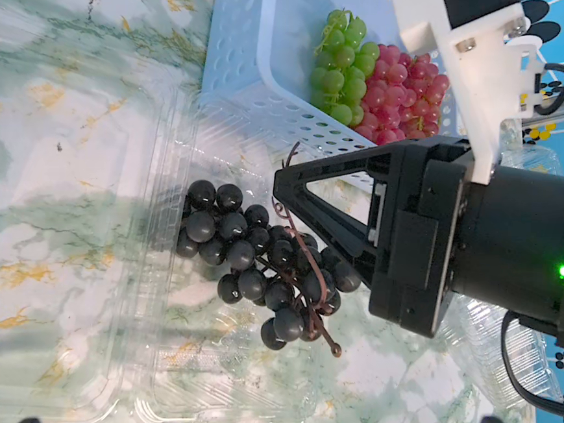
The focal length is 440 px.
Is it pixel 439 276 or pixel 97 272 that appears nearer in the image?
pixel 439 276

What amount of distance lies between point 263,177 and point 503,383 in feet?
1.718

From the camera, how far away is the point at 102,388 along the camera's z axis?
0.248 meters

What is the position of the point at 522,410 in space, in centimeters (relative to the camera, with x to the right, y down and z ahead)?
(36.5, 28.5, 71.3)

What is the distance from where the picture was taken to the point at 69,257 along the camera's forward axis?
23.9 centimetres

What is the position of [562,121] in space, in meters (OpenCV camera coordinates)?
(0.534, -0.164, 0.878)

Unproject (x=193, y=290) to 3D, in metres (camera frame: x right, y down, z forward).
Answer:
(-0.061, 0.050, 0.297)

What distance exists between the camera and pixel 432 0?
0.599 ft

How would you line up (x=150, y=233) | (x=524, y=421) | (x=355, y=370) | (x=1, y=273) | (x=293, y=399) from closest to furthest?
(x=1, y=273) < (x=150, y=233) < (x=293, y=399) < (x=355, y=370) < (x=524, y=421)

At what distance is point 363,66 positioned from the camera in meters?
0.413

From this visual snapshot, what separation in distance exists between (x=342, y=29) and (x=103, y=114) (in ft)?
0.800

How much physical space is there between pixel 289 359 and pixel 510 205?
0.752 ft

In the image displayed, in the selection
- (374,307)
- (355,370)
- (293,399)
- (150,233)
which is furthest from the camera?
(355,370)

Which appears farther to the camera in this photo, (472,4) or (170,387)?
(170,387)

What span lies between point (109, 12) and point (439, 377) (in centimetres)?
49.7

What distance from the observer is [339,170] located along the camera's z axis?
22.3 cm

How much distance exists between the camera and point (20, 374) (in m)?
0.218

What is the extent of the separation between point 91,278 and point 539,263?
221 mm

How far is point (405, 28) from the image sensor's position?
188mm

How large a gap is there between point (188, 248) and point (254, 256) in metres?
0.046

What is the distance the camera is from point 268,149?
36.2 centimetres

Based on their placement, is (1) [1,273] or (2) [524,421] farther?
(2) [524,421]

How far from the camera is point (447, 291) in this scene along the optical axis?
18.6 centimetres
